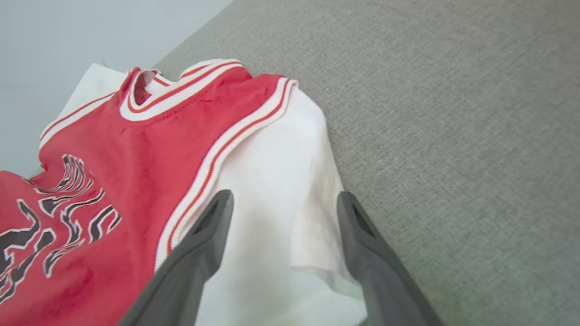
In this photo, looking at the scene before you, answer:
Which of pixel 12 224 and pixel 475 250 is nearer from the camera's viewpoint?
pixel 475 250

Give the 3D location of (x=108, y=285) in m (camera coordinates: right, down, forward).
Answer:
(-0.100, 0.067, 0.144)

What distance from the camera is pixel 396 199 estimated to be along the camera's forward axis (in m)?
0.114

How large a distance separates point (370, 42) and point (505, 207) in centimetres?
11.6

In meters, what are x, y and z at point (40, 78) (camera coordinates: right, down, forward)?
(-0.479, -0.163, 0.489)

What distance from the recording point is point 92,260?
0.153 meters

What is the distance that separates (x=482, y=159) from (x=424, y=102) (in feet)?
0.122

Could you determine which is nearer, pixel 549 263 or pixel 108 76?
pixel 549 263

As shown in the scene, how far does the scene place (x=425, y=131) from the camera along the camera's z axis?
0.120 m

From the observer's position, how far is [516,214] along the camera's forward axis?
94mm

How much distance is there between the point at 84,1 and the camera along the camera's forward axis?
1.471 feet

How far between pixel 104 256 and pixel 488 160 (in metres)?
0.199

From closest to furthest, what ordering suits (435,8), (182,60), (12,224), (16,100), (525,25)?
(525,25) < (435,8) < (12,224) < (182,60) < (16,100)

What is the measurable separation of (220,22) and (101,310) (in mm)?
296

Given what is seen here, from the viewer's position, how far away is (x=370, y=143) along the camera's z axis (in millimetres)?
130

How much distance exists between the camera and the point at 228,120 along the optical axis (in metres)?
0.163

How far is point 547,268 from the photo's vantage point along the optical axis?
0.275 ft

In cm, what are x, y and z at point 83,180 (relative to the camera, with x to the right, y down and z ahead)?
(-16.6, 1.4, 20.9)

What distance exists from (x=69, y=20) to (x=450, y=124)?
623 mm

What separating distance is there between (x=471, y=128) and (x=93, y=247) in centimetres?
21.1

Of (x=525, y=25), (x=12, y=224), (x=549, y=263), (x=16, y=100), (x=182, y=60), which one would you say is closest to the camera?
(x=549, y=263)

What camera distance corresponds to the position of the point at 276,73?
0.622 feet

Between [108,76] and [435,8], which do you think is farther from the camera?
[108,76]
